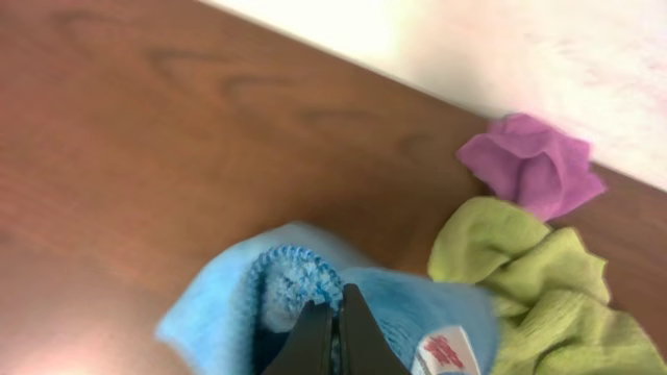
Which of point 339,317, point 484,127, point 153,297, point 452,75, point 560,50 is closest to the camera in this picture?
point 339,317

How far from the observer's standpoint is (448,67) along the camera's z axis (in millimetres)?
436

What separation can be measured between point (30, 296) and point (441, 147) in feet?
1.59

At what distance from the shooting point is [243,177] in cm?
39.2

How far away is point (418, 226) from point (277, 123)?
21.6cm

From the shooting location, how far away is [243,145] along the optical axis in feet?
1.32

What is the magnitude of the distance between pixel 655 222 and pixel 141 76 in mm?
737

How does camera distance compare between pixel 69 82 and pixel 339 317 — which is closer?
pixel 339 317

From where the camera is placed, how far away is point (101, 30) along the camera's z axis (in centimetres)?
40.0

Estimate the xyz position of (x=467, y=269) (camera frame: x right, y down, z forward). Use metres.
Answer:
(0.153, 0.093, 0.377)

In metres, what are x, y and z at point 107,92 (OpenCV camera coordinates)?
(-0.255, -0.108, 0.384)

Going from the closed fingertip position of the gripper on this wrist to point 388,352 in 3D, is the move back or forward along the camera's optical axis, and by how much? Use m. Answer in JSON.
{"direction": "back", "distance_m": 0.036}

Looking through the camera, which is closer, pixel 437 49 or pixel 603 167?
pixel 437 49

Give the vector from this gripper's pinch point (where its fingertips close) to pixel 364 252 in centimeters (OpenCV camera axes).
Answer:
(4.0, 4.3, 30.4)

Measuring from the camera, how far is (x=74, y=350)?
318 millimetres

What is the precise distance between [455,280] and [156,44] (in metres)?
0.45

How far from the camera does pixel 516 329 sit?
36.3 cm

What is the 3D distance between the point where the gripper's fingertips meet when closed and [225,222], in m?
0.30

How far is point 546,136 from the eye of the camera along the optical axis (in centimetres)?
43.6

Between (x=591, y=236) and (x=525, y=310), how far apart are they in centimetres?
18.9

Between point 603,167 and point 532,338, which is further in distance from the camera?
point 603,167

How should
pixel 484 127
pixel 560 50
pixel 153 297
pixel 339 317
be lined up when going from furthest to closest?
pixel 484 127, pixel 560 50, pixel 153 297, pixel 339 317

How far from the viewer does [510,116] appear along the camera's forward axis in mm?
477

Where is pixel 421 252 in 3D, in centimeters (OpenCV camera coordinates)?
(11.1, 8.1, 41.4)

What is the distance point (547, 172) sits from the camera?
16.93 inches

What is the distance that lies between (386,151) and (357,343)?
0.39 m

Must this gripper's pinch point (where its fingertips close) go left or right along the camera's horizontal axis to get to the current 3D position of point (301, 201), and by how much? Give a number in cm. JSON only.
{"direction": "left", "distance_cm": 3.4}
